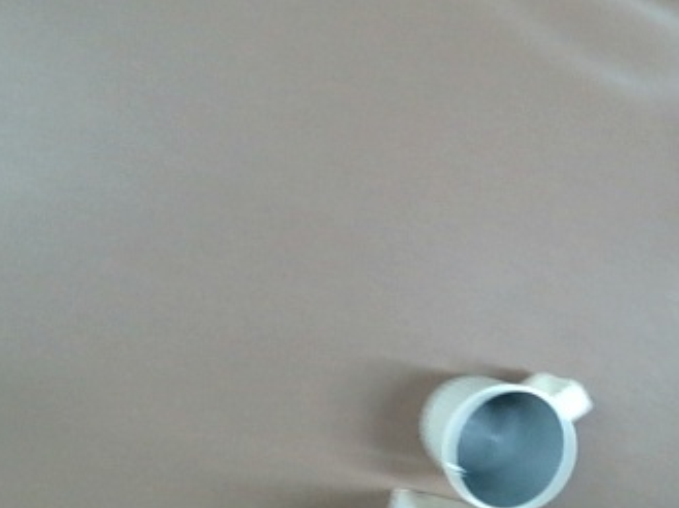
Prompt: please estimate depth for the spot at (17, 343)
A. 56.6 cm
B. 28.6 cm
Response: A

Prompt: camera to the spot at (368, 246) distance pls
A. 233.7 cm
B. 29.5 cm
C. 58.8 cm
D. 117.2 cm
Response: C

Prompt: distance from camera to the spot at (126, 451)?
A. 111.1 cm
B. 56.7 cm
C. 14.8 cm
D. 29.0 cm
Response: B

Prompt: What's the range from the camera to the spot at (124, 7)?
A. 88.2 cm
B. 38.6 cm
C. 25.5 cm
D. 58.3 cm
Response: D

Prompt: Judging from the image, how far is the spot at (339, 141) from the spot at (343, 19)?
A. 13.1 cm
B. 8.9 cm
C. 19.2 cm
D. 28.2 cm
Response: B

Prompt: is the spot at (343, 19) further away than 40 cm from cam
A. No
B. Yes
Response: B

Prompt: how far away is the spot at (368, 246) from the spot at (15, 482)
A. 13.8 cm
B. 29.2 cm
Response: B

